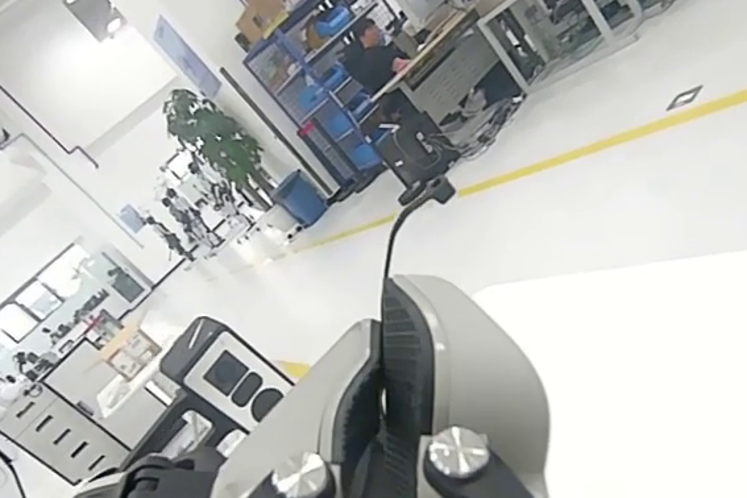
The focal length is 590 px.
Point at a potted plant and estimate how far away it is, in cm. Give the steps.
Position in the image: (199, 121)
Edges: (168, 97), (272, 187)
Span in the image = √((272 − 168)² + (187 − 97)²) = 138 px
Real span ≈ 126.8 cm
Distance = focal length × real span / span in the image = 590 × 126.8 / 138 = 542.1 cm
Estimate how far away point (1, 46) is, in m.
6.08
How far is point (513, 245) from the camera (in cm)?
256.4
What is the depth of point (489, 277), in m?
2.52
